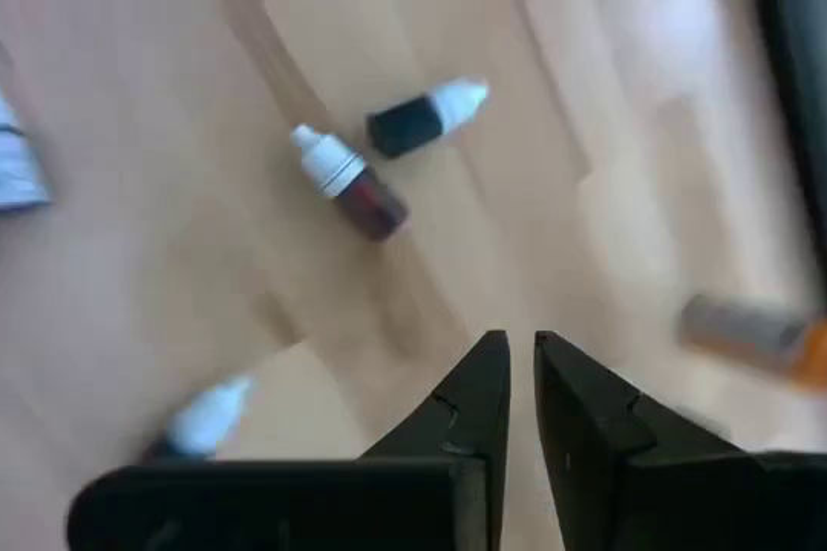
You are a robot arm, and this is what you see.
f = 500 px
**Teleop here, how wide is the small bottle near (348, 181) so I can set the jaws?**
Just about 1.8 cm.

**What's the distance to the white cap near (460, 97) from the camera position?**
19.0 cm or so.

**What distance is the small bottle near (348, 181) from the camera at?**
Depth: 17.8 cm.

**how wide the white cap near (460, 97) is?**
The white cap near (460, 97): about 1.5 cm.

